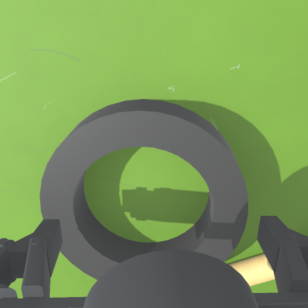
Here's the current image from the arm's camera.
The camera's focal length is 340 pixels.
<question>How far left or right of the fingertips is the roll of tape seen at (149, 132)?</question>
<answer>Left by 0.5 cm.</answer>
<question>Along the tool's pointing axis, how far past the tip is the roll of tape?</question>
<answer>1.0 cm.</answer>
